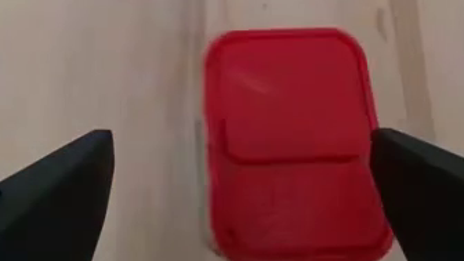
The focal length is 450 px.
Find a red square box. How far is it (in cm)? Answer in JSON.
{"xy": [292, 142], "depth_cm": 11.6}
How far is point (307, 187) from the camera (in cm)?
11.3
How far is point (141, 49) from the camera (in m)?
0.217
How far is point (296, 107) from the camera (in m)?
0.119
